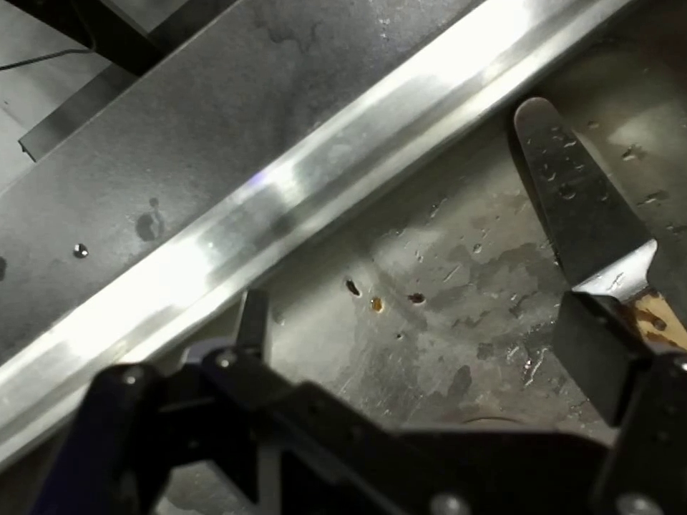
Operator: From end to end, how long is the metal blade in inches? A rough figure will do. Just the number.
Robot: 5
